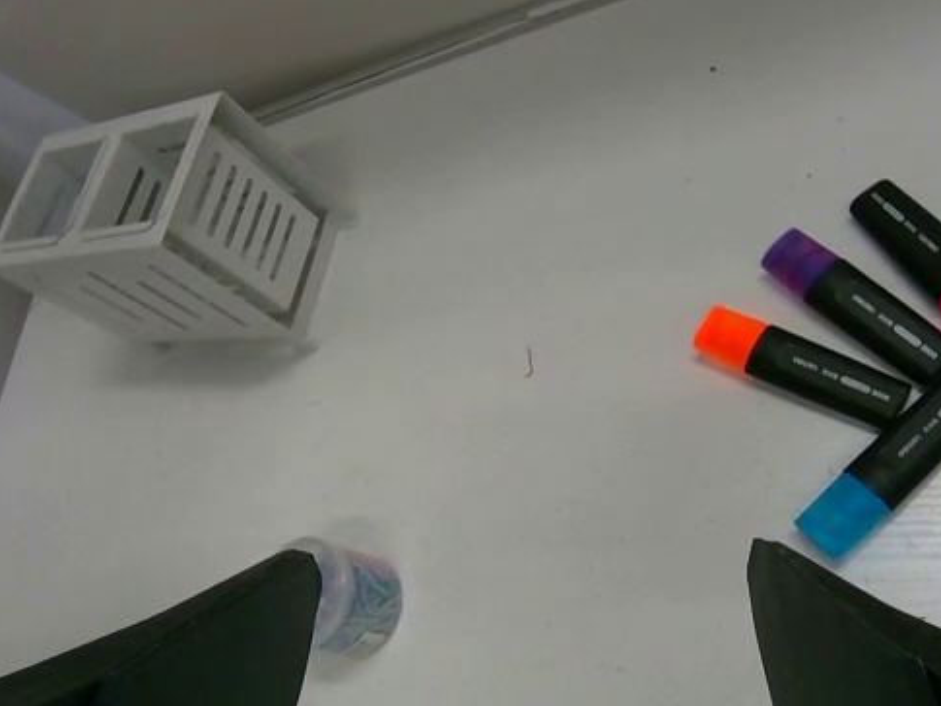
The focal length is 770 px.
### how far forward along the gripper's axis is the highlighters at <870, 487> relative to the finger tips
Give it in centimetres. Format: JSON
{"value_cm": 12.1}

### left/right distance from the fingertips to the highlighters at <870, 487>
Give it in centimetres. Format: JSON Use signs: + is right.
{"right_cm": 13.9}

